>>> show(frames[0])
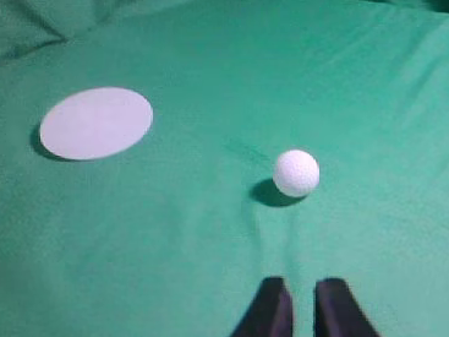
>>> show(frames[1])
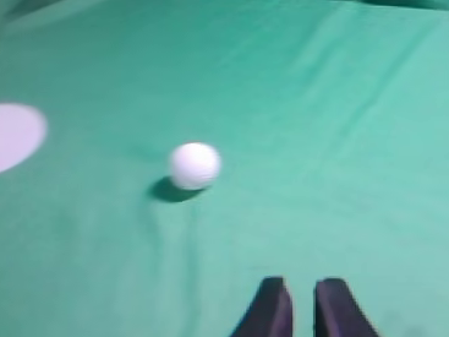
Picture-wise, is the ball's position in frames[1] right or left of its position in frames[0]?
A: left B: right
A

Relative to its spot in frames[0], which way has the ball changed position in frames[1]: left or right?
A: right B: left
B

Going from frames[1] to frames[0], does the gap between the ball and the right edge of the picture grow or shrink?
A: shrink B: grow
A

